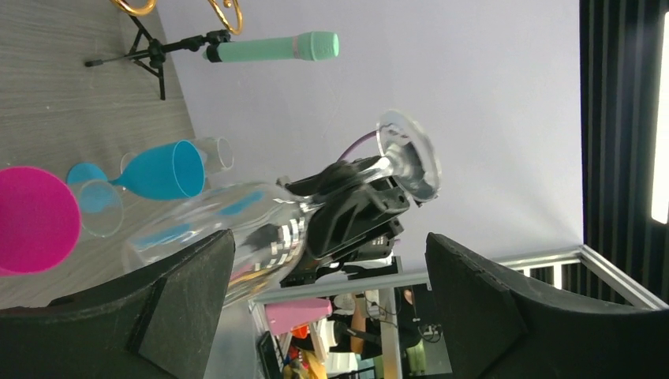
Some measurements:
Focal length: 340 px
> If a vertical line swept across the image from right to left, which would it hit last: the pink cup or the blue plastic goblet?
The pink cup
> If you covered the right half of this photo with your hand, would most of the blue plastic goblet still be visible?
Yes
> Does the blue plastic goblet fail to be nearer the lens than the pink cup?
Yes
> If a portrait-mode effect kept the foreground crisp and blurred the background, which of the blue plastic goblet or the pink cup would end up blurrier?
The blue plastic goblet
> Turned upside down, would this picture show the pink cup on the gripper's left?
No
